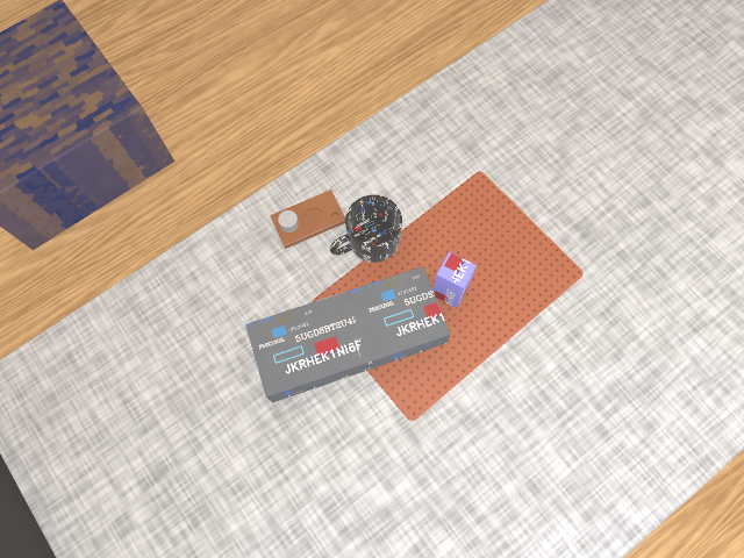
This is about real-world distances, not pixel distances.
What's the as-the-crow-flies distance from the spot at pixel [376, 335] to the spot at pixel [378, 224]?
approximately 18.2cm
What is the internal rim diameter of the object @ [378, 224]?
approximately 6.9cm
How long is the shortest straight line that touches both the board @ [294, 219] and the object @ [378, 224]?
approximately 1.1cm
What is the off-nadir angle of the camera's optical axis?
approximately 20 deg
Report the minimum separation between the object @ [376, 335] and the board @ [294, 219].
approximately 10.6cm
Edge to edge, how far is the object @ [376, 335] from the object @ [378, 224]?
approximately 4.0cm
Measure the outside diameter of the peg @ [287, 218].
approximately 2.7cm
